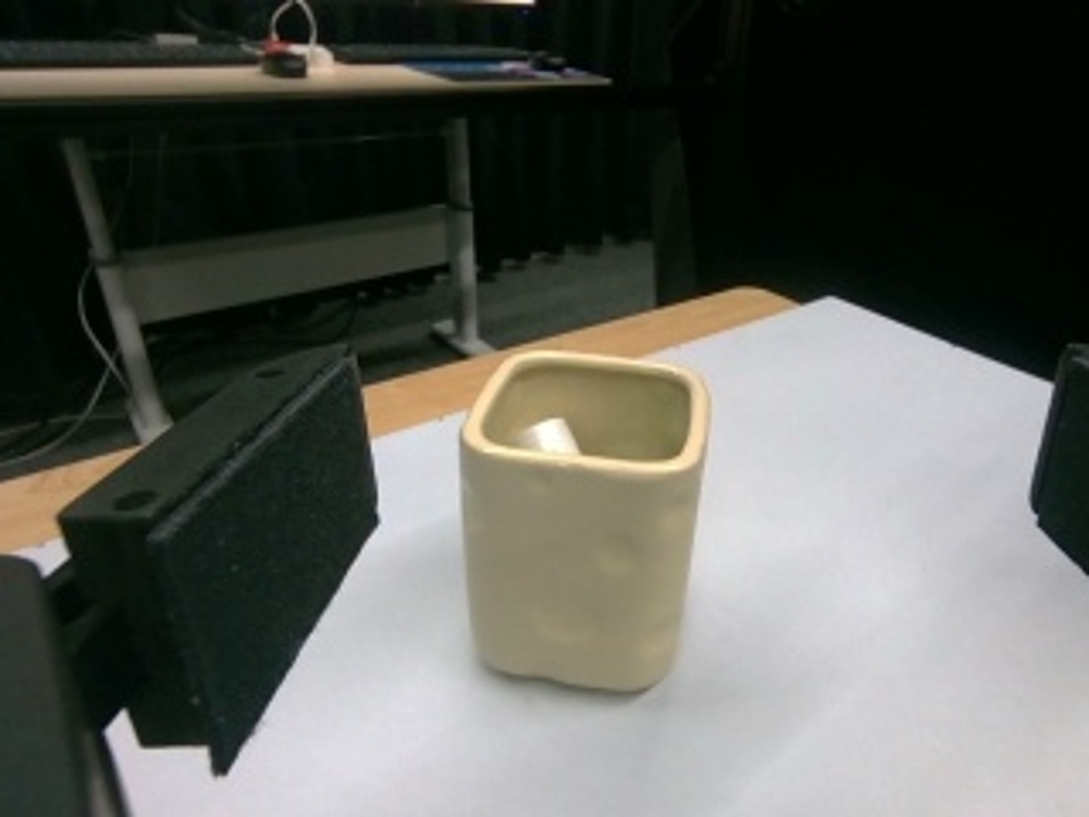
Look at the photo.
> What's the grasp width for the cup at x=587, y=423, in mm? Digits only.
77
